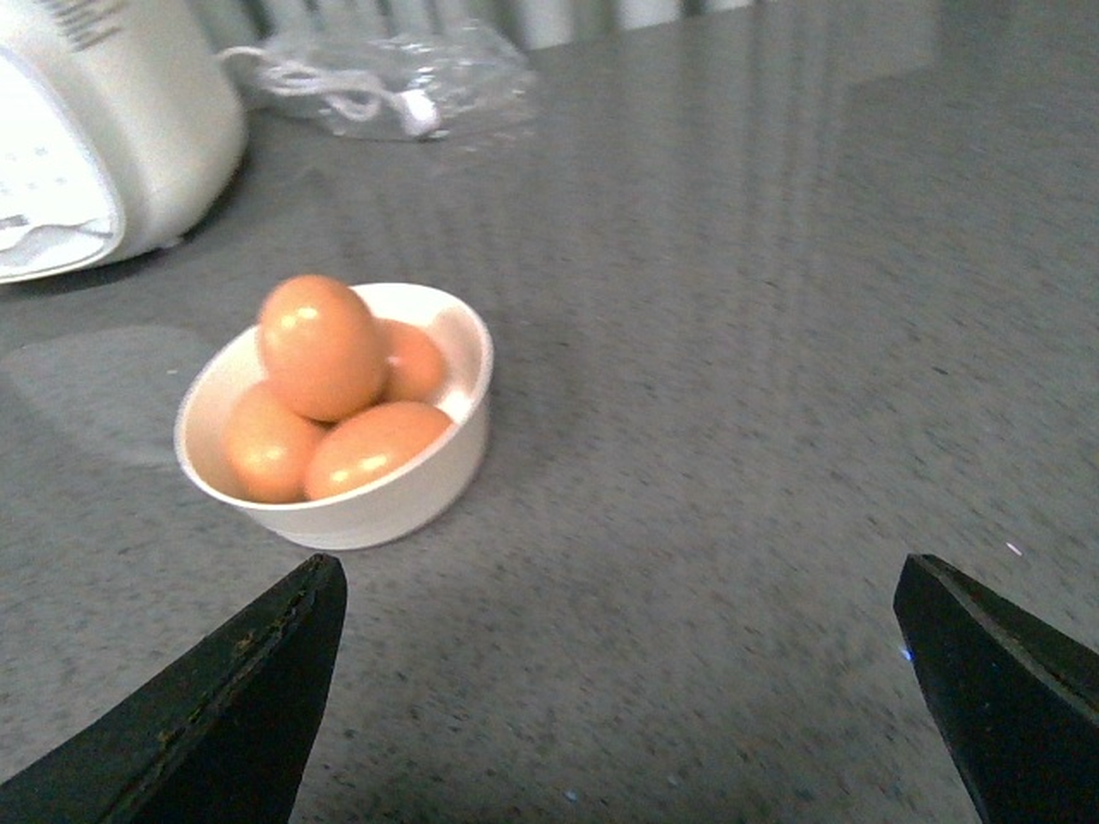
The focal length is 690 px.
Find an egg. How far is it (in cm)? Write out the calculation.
Location: (375, 442)
Endpoints: (306, 476), (438, 410)
Apparent size = sqrt((438 - 306)^2 + (476 - 410)^2) = 148 px
True size: about 5.1 cm
Depth = focal length * true size / apparent size = 690 * 5.1 / 148 = 23.8 cm
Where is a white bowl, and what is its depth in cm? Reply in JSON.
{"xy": [383, 510], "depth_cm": 22.9}
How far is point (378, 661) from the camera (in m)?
0.225
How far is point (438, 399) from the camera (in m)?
0.284
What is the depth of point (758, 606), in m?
0.219
